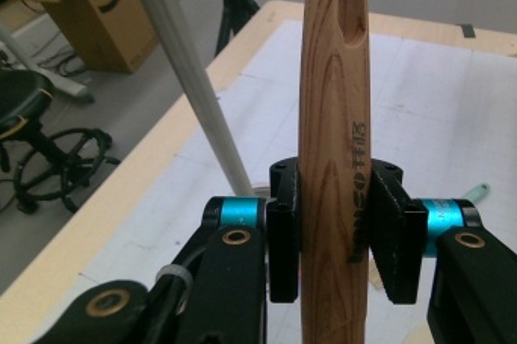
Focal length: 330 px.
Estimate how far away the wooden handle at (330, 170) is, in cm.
9.1
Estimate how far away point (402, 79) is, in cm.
56.1
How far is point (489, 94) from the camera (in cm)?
52.4
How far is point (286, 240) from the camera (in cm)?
7.6
